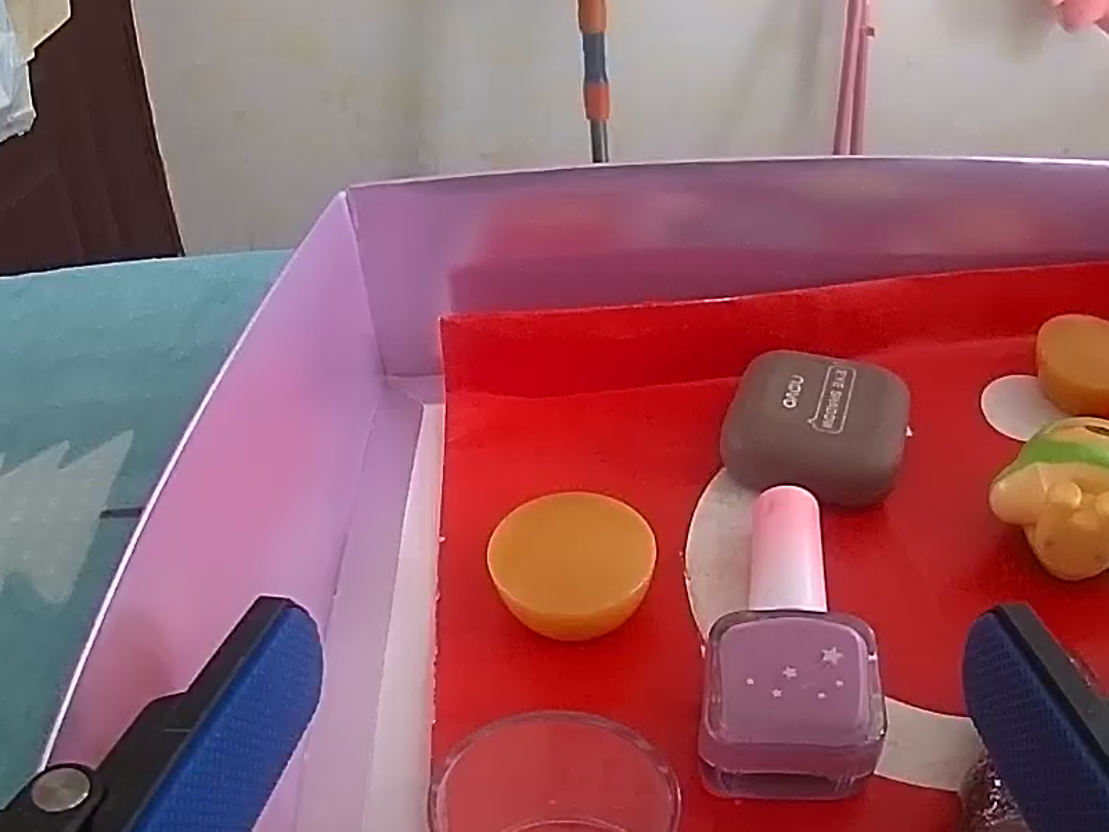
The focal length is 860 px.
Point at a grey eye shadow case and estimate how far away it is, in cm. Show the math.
Pixel: (818, 427)
Edges: (726, 411), (903, 446)
Span in the image = √((903 - 726)² + (446 - 411)²) = 180 px
Real span ≈ 4.7 cm
Depth = focal length · real span / span in the image = 860 · 4.7 / 180 = 22.5 cm
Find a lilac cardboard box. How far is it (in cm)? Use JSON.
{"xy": [230, 489], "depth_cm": 14.8}
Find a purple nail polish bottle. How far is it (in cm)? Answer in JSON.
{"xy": [791, 683], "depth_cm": 15.0}
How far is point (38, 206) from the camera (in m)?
0.849
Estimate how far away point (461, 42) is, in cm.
111.0
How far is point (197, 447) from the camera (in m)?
0.137
